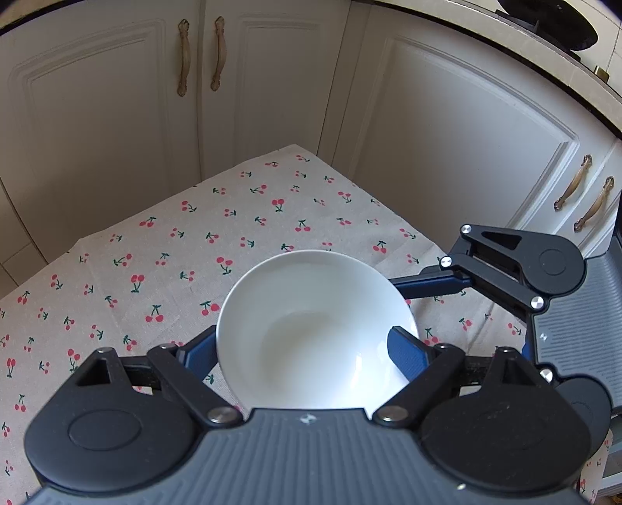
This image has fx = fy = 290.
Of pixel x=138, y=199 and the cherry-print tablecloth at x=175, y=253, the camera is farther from pixel x=138, y=199.
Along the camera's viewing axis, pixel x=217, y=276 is 21 cm out.
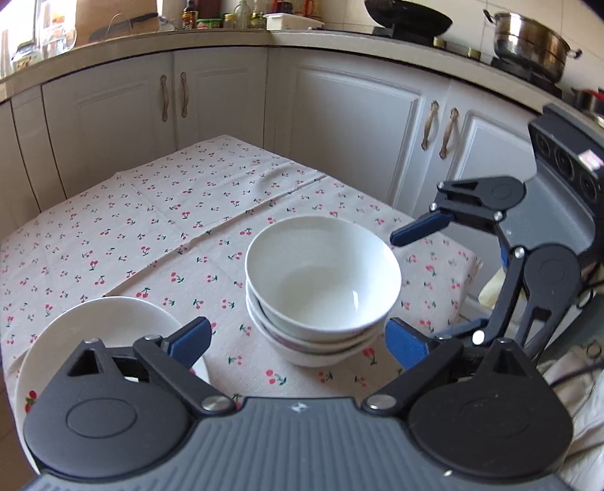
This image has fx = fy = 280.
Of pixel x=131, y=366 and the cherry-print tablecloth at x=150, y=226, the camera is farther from the cherry-print tablecloth at x=150, y=226.
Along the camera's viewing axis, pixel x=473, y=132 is 54 cm out.
